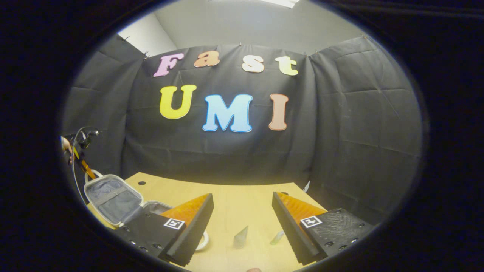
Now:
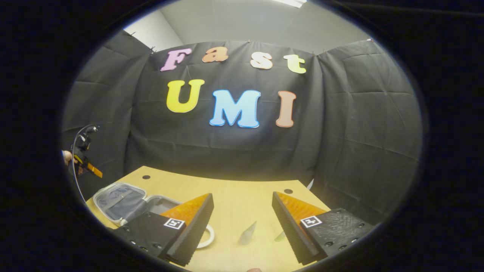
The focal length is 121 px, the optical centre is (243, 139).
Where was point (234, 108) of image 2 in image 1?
[226, 113]
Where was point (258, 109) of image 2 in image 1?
[251, 113]
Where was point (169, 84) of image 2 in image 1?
[162, 90]
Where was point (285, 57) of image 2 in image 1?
[276, 59]
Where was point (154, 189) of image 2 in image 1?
[149, 194]
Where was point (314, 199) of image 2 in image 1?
[312, 200]
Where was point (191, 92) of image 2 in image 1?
[183, 98]
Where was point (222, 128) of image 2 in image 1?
[215, 133]
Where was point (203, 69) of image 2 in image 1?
[195, 74]
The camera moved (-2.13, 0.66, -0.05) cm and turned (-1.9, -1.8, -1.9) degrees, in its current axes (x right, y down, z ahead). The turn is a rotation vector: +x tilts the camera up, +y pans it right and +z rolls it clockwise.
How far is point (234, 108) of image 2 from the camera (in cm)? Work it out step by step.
Same point in image 1: (226, 113)
Lens distortion: small
With the camera's turn undone = (226, 113) rotated by (1.9, 1.8, 1.9) degrees = (231, 108)
Disparity in x = 231 - 234 = -3 px, too small to triangulate
Depth ≈ 81.5 cm
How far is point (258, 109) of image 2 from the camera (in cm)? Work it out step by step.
Same point in image 1: (251, 113)
Lens distortion: too large to triangulate
Depth ≈ 81.9 cm
